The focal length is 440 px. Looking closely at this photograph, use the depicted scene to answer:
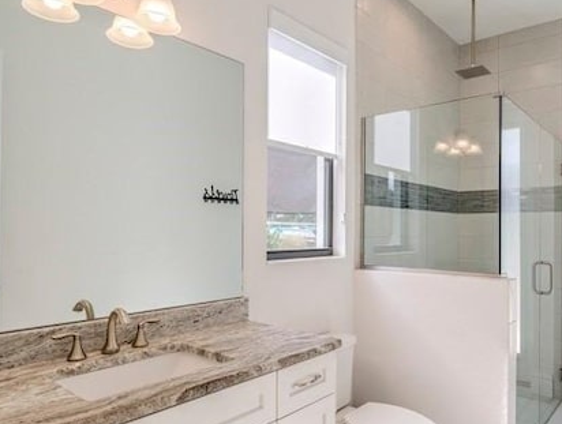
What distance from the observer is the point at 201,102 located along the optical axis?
6.22 feet

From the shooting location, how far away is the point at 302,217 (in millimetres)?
2363

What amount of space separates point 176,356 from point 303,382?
1.47 feet

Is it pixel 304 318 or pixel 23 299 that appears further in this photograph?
pixel 304 318

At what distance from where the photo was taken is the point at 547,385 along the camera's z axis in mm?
2746

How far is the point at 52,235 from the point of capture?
151 centimetres

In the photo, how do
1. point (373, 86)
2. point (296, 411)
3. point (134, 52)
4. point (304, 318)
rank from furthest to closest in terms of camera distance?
1. point (373, 86)
2. point (304, 318)
3. point (134, 52)
4. point (296, 411)

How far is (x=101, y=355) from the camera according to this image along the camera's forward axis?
1.46 metres

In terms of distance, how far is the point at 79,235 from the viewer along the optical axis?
156cm

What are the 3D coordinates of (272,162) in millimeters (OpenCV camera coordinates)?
(-33, -237, 2199)

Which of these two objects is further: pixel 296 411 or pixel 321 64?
pixel 321 64

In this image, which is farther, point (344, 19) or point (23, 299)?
point (344, 19)

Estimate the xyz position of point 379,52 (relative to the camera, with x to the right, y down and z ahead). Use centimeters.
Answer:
(64, -101, 280)

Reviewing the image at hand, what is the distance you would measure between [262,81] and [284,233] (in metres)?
0.74

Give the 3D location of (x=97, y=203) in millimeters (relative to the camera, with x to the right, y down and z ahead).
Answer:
(-615, -24, 1604)

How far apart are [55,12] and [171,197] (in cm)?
69

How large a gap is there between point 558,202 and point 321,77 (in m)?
2.00

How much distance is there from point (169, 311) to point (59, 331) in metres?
0.38

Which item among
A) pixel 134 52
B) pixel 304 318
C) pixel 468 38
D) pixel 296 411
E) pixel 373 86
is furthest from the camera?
pixel 468 38

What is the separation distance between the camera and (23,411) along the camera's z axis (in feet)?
3.29

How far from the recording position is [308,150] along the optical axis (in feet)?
7.78

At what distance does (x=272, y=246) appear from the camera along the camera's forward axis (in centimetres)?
218

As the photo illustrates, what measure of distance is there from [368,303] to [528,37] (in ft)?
8.25
